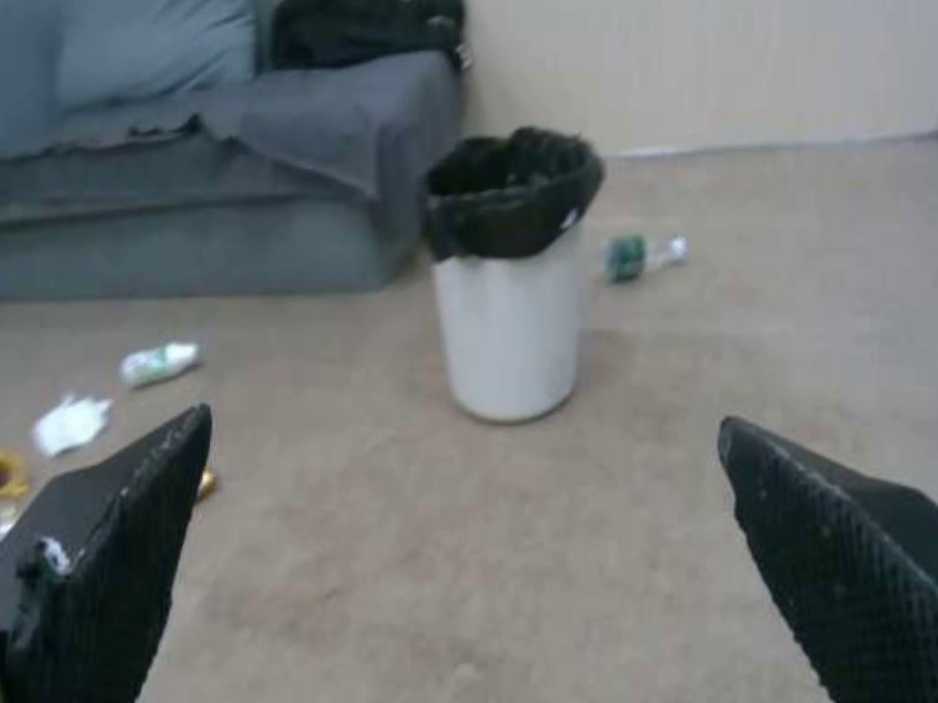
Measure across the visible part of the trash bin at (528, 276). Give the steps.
True span ~ 21.1 cm
Opposite edges: (436, 264), (584, 284)
Span in pixels = sqrt((584 - 436)**2 + (284 - 264)**2) = 149 px
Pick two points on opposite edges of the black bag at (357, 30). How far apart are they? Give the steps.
True span ~ 54.2 cm
Opposite edges: (272, 30), (462, 30)
Span in pixels = 462 - 272 = 190 px
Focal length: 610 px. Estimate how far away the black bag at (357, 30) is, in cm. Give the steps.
Depth = focal length * true span / span in pixels = 610 * 54.2 / 190 = 174.0 cm
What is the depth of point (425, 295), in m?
1.279
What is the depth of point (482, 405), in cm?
90.6
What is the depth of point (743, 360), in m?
0.922
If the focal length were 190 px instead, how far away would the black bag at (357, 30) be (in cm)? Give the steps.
Depth = focal length * true span / span in pixels = 190 * 54.2 / 190 = 54.2 cm
